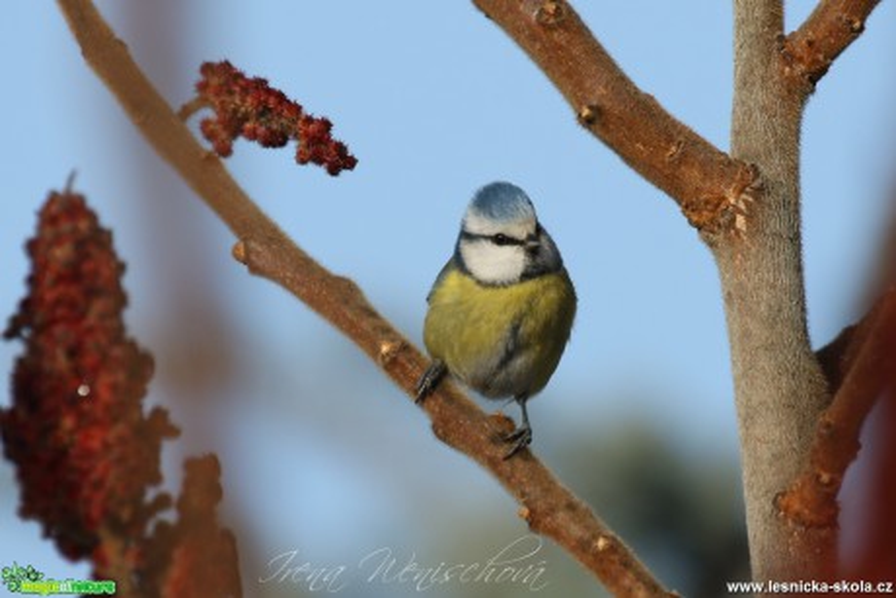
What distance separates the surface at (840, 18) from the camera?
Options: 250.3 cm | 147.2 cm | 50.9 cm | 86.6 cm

50.9 cm

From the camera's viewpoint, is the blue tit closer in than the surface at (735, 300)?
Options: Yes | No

No

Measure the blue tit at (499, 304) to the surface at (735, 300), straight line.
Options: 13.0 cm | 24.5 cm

24.5 cm

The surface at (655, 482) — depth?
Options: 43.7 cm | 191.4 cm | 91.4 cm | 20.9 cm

91.4 cm

